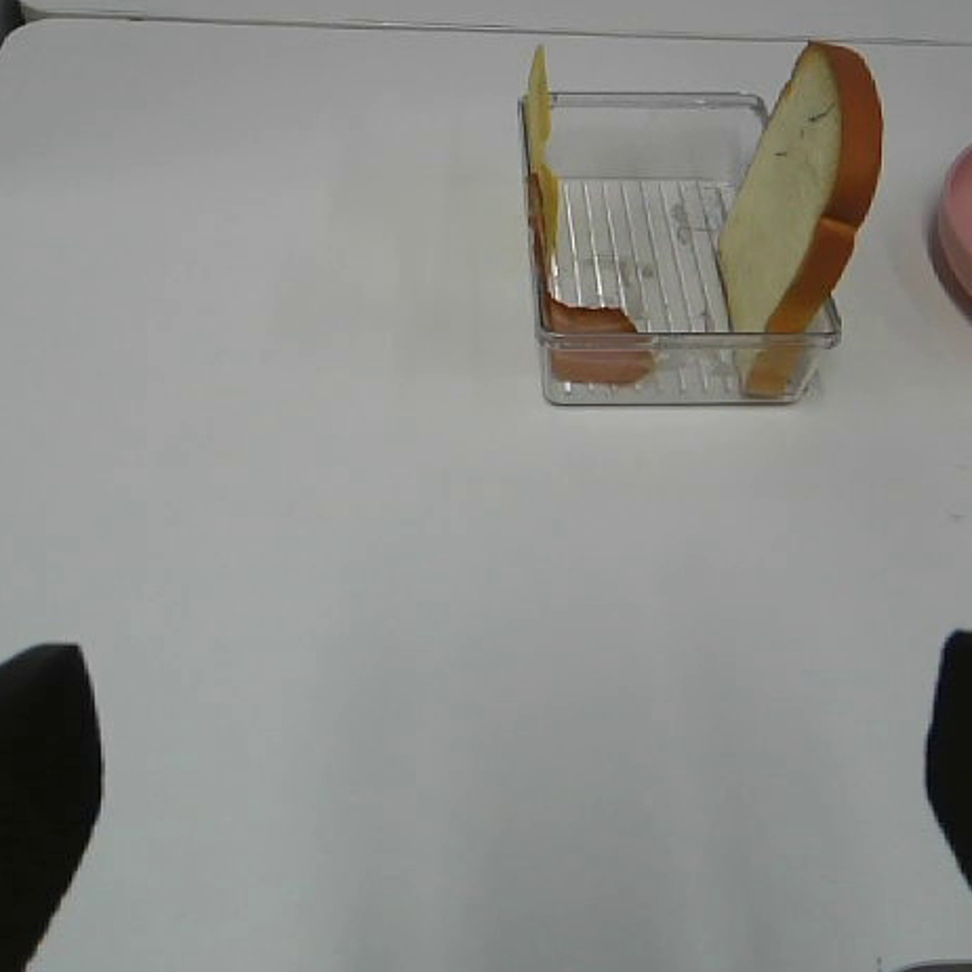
**How far forward along the gripper's pointing direction does the cheese square at x=537, y=106 sit relative to the gripper's fingertips in meters? A rough figure will do. Leave out the unit.**
0.44

**How far must the arm move sideways so the gripper is aligned with the cheese square at x=537, y=106 in meters? A rough figure will do.**
right by 0.02

**My hand camera: how far up or down to the cheese square at x=537, y=106 from my aim in meters? A rough figure will do.**
up by 0.04

